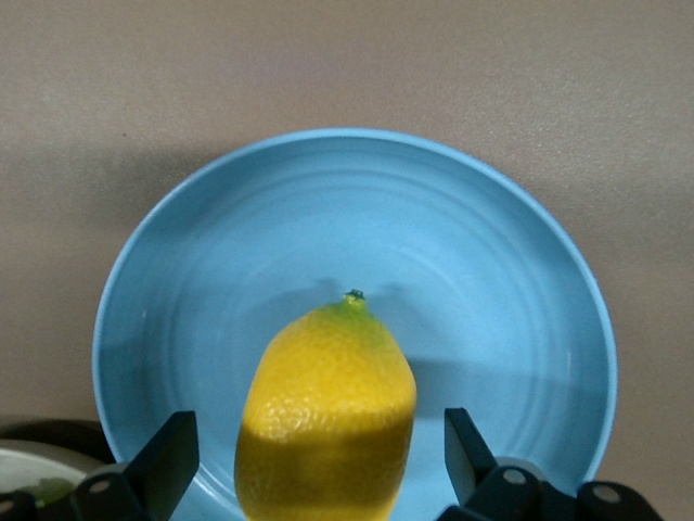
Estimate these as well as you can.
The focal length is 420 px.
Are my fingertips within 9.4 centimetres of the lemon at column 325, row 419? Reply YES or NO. YES
